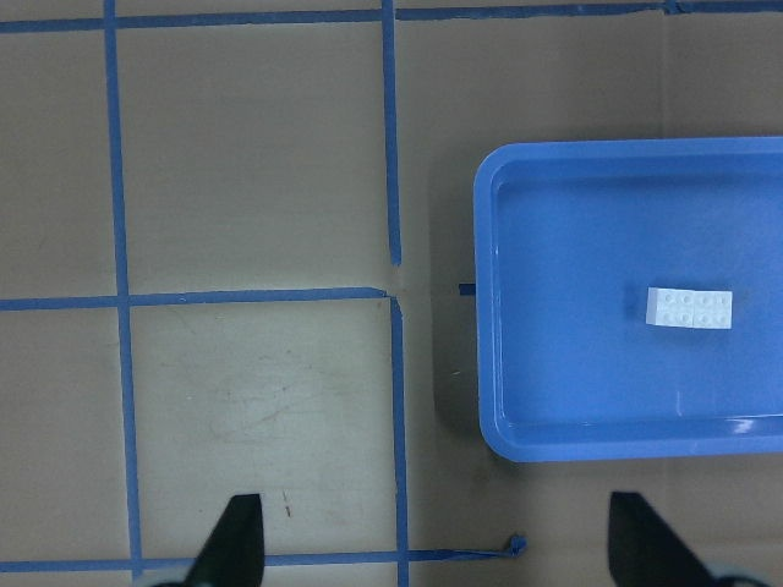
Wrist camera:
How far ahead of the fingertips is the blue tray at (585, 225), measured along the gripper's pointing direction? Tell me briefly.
35.1 cm forward.

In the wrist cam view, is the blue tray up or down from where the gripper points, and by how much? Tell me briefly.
Estimate: 8.0 cm up.

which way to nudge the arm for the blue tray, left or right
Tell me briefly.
Right, as far as I can tell.

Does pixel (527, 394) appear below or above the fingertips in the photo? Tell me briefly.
In the photo, pixel (527, 394) is above the fingertips.

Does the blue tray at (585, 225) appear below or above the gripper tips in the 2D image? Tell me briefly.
In the 2D image, the blue tray at (585, 225) is above the gripper tips.

